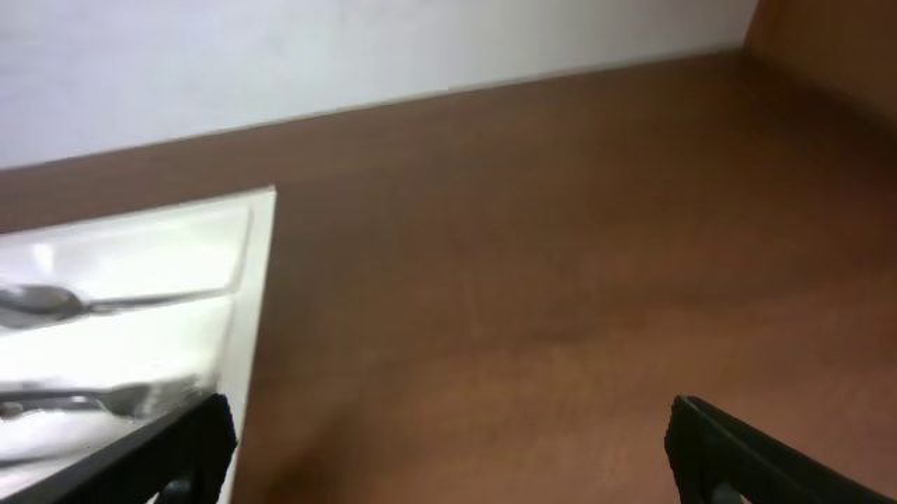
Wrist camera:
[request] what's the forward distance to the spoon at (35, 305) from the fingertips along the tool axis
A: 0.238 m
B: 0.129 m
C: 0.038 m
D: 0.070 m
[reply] A
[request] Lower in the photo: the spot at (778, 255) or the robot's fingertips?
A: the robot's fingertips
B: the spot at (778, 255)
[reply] A
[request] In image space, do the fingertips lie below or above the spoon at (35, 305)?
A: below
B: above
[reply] A
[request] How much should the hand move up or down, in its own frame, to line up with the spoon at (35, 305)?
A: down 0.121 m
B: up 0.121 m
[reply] A
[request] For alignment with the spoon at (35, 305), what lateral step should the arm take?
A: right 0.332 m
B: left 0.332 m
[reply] B
